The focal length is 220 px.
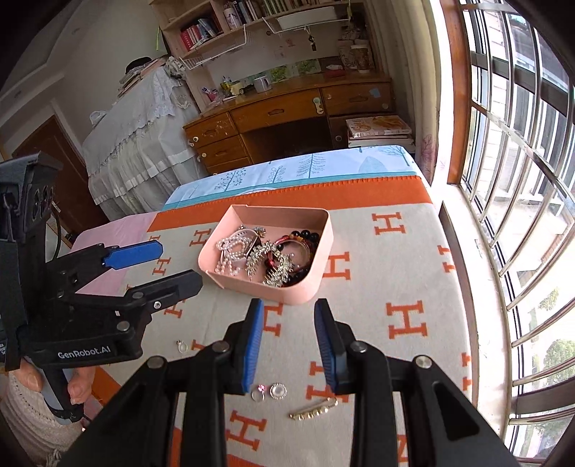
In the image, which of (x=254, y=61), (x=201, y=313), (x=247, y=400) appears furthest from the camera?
(x=254, y=61)

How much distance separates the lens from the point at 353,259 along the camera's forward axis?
287 mm

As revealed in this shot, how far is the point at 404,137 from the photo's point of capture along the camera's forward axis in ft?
2.233

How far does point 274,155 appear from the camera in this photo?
4.613 ft

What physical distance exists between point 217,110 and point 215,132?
0.135 m

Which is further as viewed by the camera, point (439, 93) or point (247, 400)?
point (439, 93)

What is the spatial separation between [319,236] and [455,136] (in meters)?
0.773

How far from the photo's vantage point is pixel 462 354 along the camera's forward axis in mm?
162

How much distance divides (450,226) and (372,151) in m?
0.499

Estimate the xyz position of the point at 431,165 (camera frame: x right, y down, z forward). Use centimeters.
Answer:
(46.3, -26.6, 56.7)

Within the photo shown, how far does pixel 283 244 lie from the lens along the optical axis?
333 millimetres

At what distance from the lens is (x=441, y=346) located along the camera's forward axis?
0.591 feet

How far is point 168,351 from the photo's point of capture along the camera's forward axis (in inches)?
10.89

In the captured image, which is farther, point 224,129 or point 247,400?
point 224,129

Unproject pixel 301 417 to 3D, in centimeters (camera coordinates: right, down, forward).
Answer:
(1.4, 17.8, 17.9)

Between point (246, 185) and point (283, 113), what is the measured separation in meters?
0.721

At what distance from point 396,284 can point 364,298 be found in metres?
0.045

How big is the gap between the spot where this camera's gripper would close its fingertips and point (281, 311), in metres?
0.149

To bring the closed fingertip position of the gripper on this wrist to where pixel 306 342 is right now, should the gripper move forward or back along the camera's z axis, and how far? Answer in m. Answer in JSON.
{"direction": "forward", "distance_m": 0.108}

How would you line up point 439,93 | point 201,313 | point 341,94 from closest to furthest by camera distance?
point 201,313 → point 439,93 → point 341,94

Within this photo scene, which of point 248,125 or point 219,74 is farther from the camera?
point 219,74

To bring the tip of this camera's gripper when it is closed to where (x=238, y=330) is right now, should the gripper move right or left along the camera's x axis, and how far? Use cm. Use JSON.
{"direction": "left", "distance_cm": 2.4}

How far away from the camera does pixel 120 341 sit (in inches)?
2.84

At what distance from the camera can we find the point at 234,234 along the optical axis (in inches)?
13.89

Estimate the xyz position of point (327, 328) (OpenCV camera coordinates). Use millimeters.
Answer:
(18, 36, 92)

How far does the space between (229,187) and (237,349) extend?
0.489 metres

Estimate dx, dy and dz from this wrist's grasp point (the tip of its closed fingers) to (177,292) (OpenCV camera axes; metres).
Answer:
(-0.071, -0.008, -0.004)
